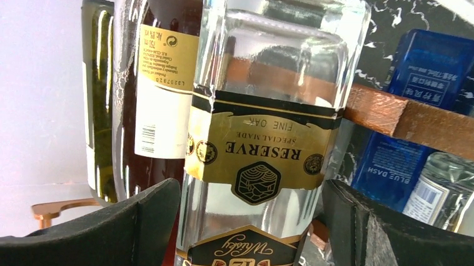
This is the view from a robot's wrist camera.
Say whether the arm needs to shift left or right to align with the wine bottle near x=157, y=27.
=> Left.
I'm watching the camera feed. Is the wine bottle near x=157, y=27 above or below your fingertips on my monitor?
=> Above.
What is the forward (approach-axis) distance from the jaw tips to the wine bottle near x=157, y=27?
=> 6.8 cm.
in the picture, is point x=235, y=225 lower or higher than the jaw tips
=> Lower.
